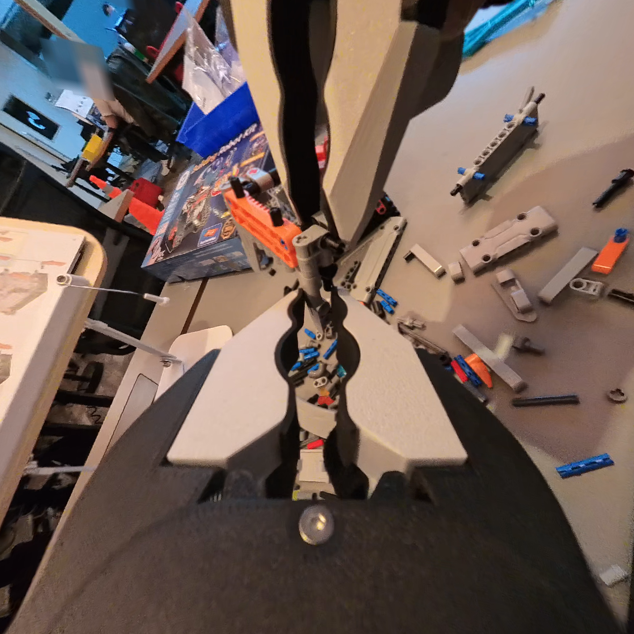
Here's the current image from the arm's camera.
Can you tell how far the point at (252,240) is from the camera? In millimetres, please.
151
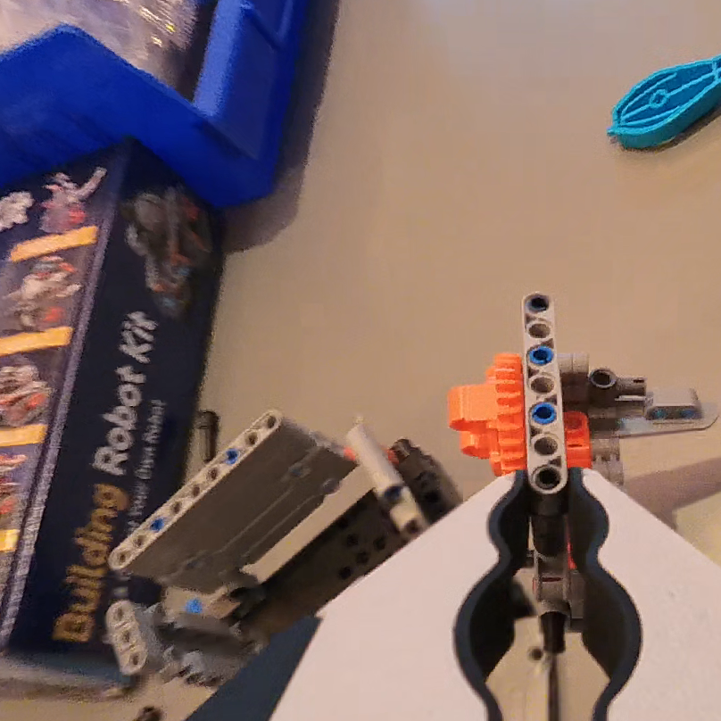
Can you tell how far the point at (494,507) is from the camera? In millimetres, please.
114
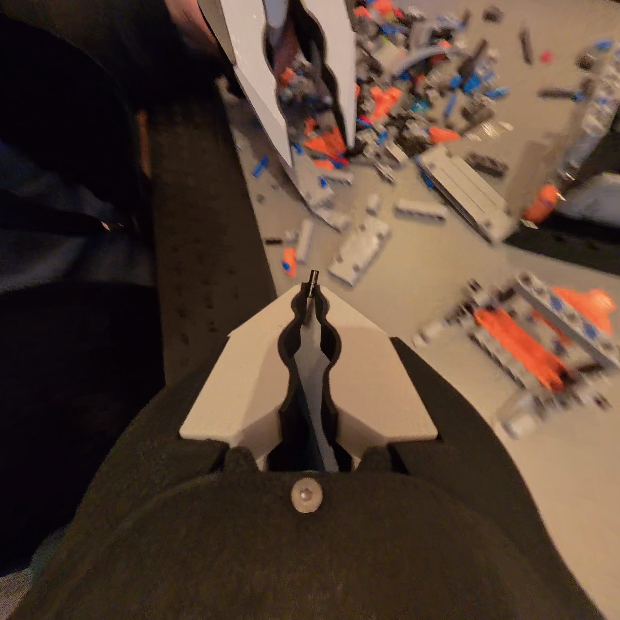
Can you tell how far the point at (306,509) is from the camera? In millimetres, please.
50
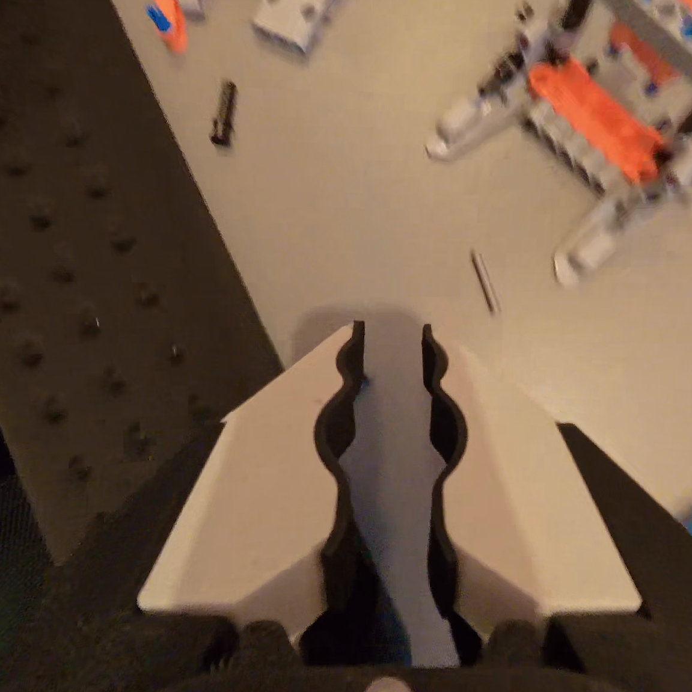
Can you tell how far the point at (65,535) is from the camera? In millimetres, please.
169
